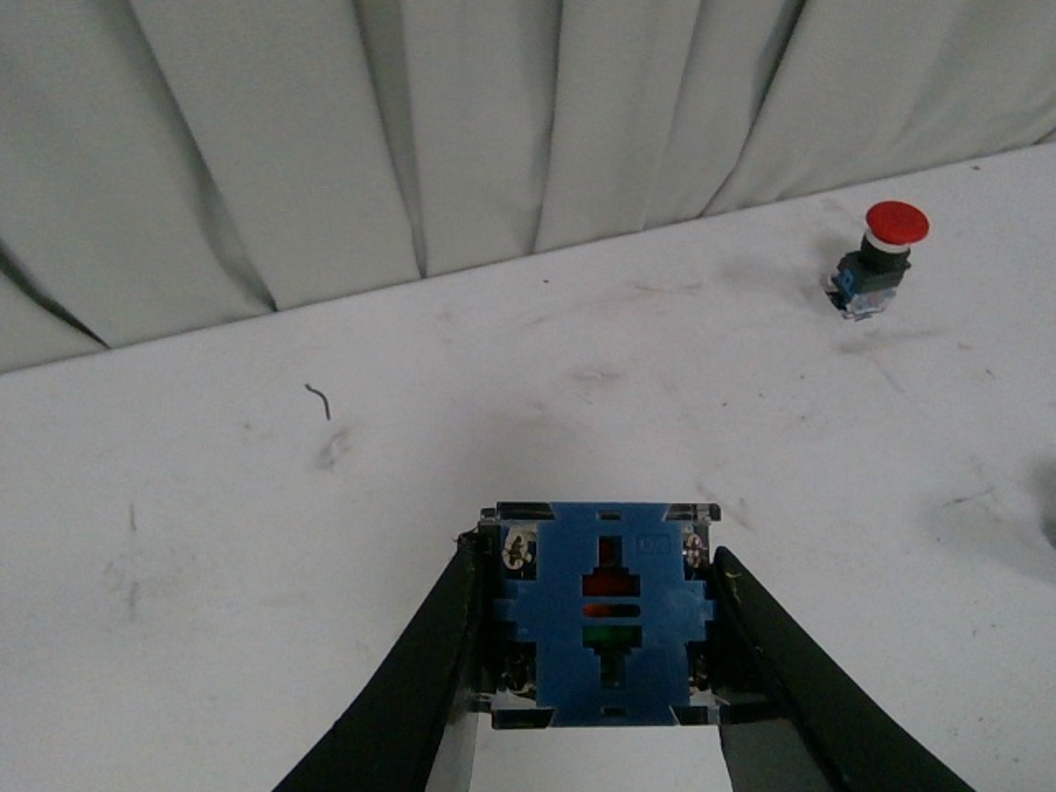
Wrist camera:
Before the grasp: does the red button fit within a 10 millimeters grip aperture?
No.
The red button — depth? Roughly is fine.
410 millimeters.
